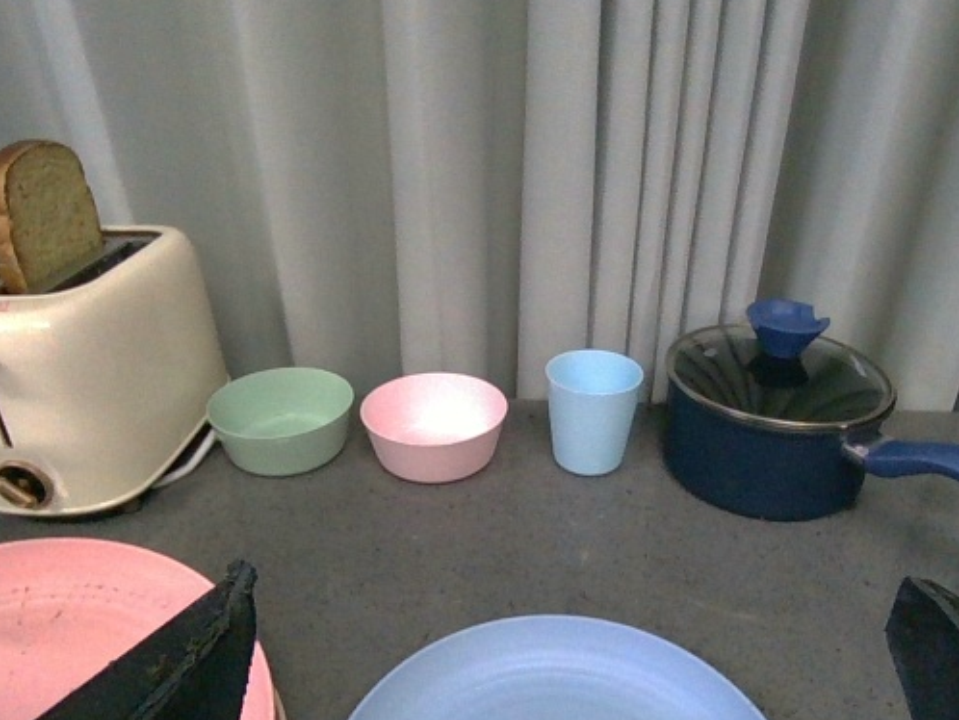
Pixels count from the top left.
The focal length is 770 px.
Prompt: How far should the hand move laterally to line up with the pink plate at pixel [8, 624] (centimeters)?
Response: 28.7 cm to the left, more or less.

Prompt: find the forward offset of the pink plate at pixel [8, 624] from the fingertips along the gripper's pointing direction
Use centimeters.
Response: It's 23.7 cm.

